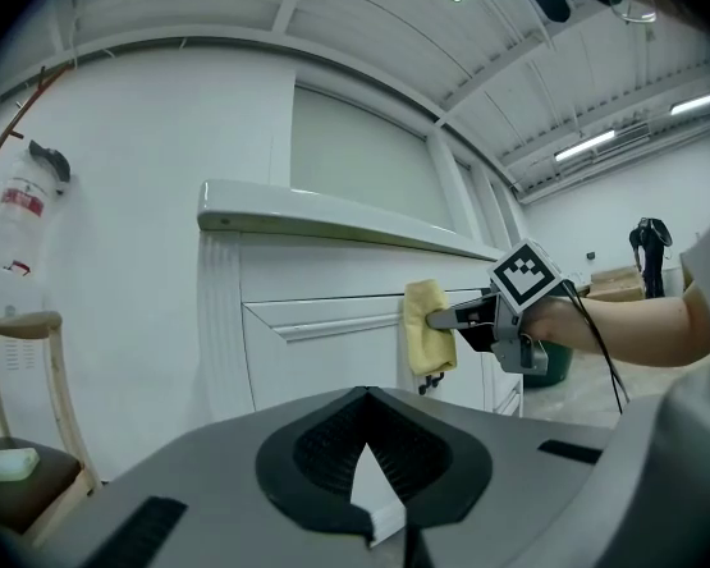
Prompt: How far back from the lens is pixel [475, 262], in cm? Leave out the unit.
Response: 52.6

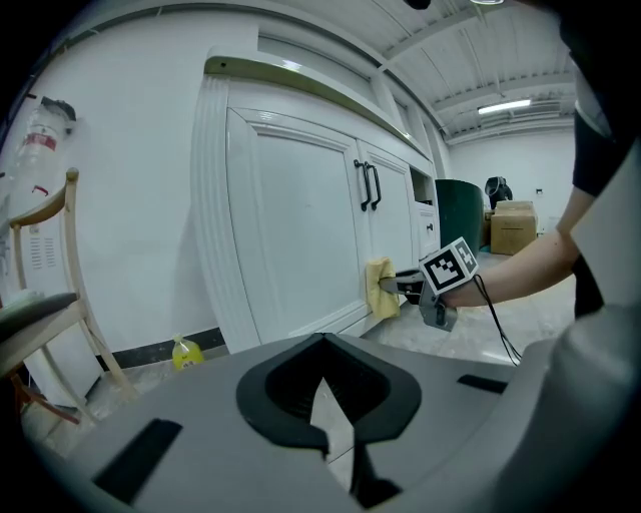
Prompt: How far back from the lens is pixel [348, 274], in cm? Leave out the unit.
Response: 32.0

